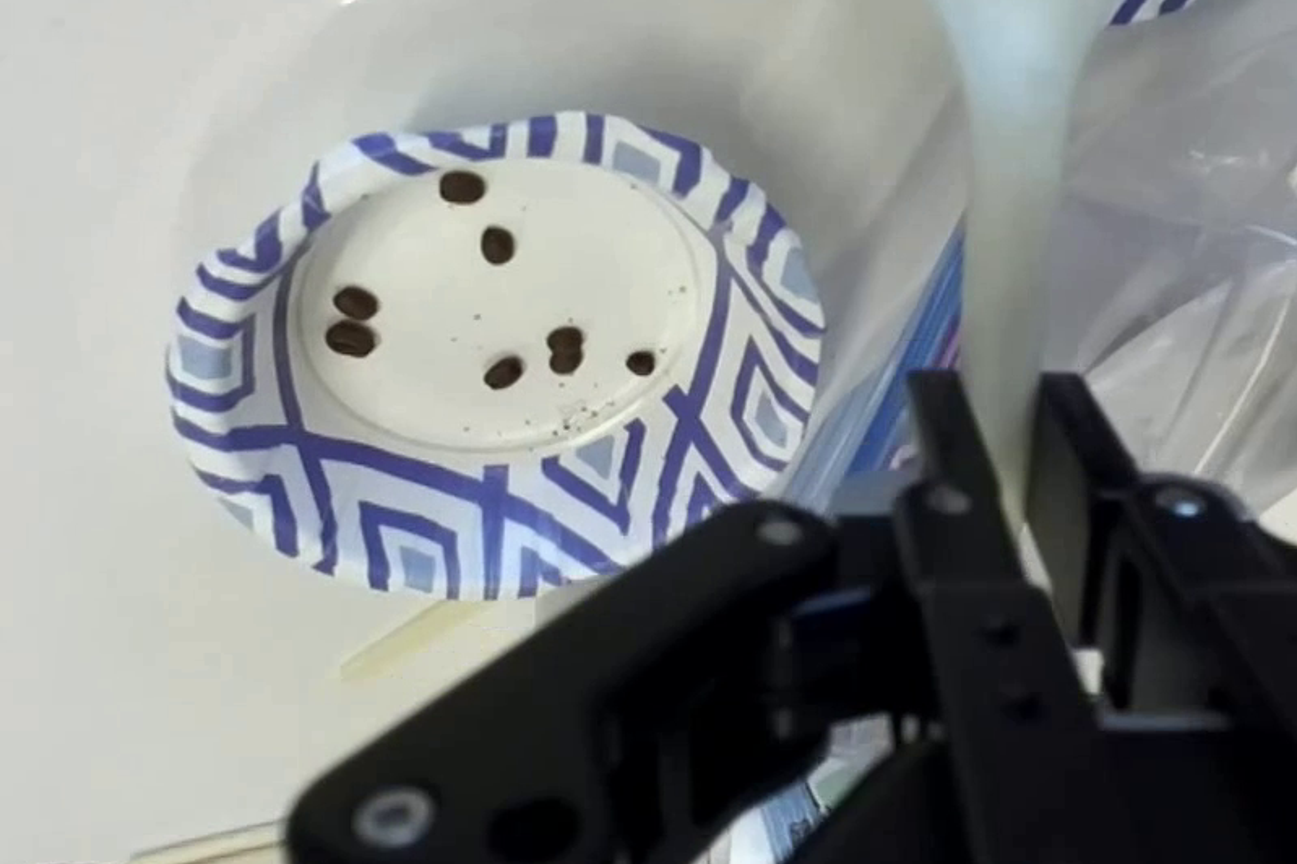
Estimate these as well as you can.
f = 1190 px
(1) Not the length, the width: how wide is the blue-and-white patterned bowl at (409,517)? Tell me briefly.
Solution: About 0.146 metres.
(2) Please report the distance between the lens and the blue-and-white patterned bowl at (409,517). Answer in a sentence.
Solution: It's roughly 0.321 metres from the lens.
